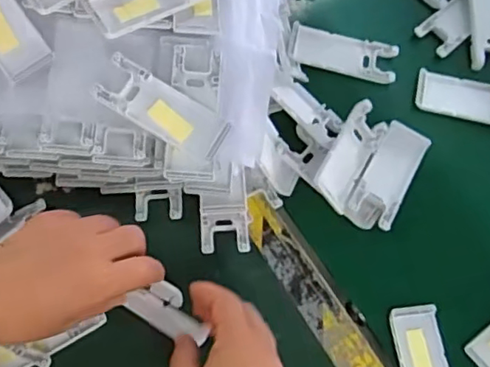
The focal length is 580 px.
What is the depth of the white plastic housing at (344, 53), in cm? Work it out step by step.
Edges: (290, 48), (394, 73)
Real size ≈ 10.5 cm
Apparent size = √((394 - 290)² + (73 - 48)²) = 107 px
Distance = focal length × real size / apparent size = 580 × 10.5 / 107 = 56.9 cm
